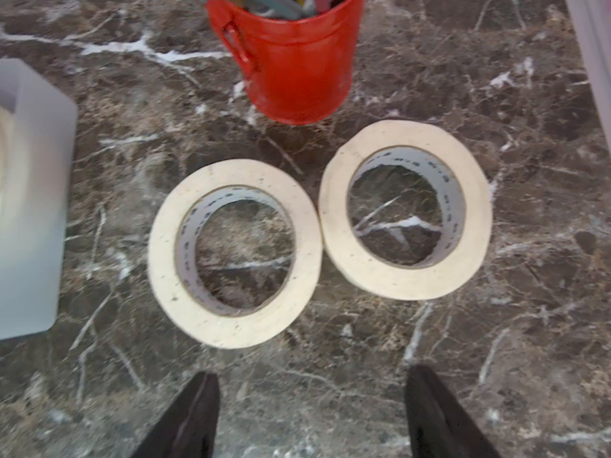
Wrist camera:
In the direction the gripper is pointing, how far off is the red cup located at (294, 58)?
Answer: 149 millimetres
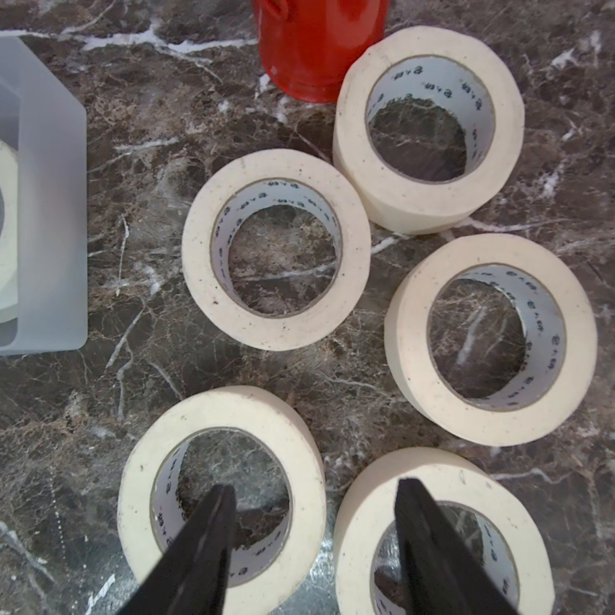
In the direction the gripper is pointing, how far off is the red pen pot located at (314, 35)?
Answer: 182 millimetres
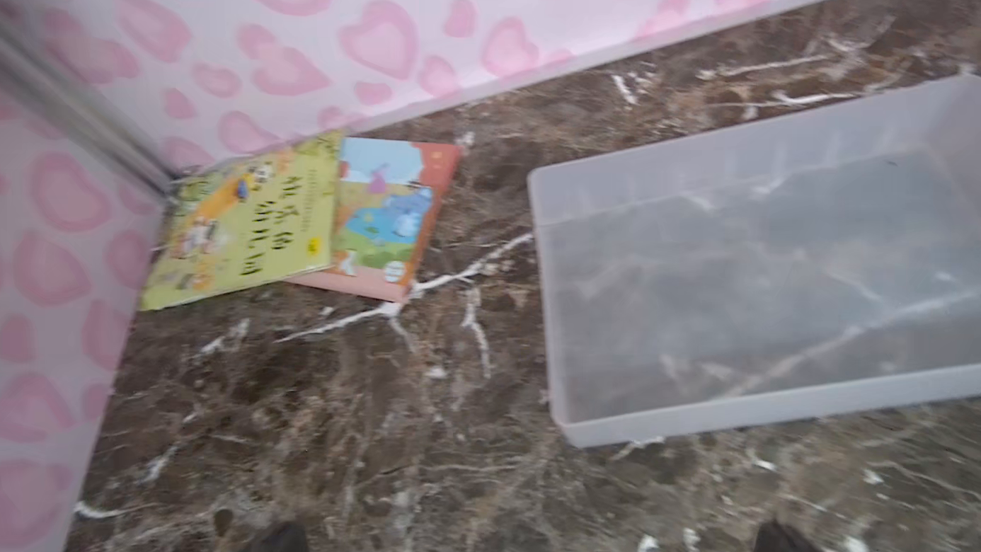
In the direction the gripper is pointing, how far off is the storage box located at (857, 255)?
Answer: 226 millimetres
